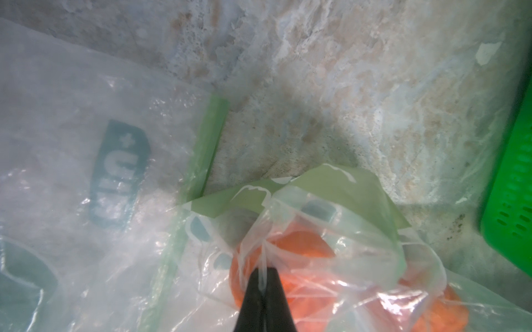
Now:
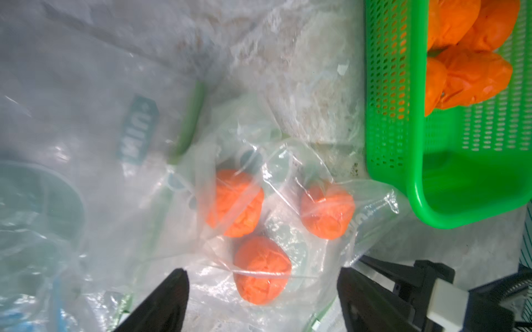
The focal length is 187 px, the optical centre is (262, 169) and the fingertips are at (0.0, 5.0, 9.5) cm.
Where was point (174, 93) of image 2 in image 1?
[174, 115]
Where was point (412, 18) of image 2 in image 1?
out of view
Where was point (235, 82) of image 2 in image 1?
[281, 88]
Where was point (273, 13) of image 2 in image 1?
out of view
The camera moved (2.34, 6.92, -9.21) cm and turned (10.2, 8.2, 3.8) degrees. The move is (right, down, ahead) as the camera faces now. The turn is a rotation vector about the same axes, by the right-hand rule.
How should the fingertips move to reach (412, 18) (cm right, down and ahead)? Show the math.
In image 1: out of view, so can't triangulate
Estimated depth ≈ 17.5 cm
Right of the camera ≈ 14.1 cm
Down from the camera ≈ -13.3 cm
Offset = (right, down, depth) - fingertips = (14.1, -13.3, 17.5) - (0.0, 5.0, 9.5) = (14.1, -18.3, 8.0) cm
Between the fingers? no
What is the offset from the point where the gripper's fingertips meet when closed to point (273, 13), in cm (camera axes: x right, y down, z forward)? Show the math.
In image 1: out of view, so can't triangulate
Estimated depth ≈ 22.4 cm
Right of the camera ≈ 1.2 cm
Down from the camera ≈ -17.6 cm
Offset = (right, down, depth) - fingertips = (1.2, -17.6, 22.4) - (0.0, 5.0, 9.5) = (1.2, -22.6, 12.9) cm
Between the fingers? no
